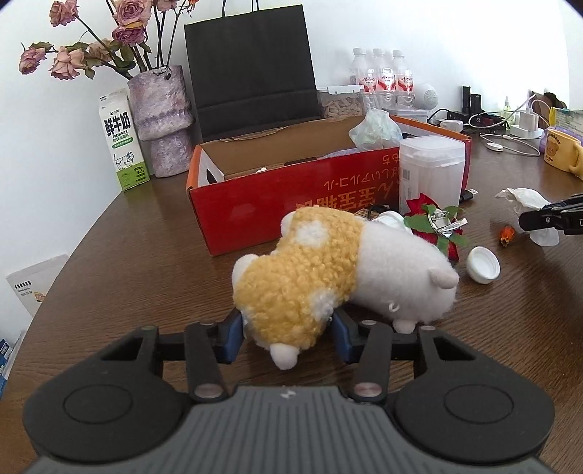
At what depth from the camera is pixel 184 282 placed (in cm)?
22.8

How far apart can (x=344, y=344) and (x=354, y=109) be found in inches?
23.07

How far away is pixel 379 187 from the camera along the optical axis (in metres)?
0.264

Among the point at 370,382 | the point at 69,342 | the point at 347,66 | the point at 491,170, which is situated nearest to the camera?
the point at 370,382

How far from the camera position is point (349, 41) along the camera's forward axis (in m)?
0.574

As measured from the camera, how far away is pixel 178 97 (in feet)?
1.574

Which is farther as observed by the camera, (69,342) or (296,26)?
(296,26)

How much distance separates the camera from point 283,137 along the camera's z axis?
43.4 centimetres

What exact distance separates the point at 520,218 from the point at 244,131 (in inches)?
20.31

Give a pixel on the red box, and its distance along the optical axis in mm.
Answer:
[291, 196], 242 mm

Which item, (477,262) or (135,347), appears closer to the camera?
(135,347)

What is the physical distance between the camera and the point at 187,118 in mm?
512

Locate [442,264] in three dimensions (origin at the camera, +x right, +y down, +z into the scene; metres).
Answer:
(0.084, 0.015, 0.135)

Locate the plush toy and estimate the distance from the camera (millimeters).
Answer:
[339,270], 137 millimeters

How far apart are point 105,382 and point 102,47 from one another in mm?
647

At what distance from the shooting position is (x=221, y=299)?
0.671ft

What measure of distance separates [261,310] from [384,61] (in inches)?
28.98

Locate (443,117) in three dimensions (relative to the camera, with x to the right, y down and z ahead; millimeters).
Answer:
(481, -382, 705)

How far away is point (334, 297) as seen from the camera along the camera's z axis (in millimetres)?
133
